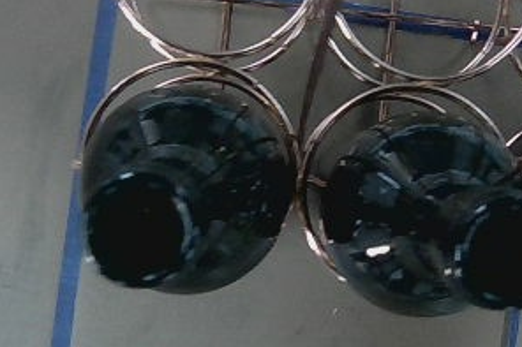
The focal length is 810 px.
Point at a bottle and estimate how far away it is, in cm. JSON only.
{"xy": [187, 182], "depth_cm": 18.4}
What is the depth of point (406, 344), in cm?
44.3
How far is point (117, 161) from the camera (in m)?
0.258
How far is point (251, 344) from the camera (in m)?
0.439
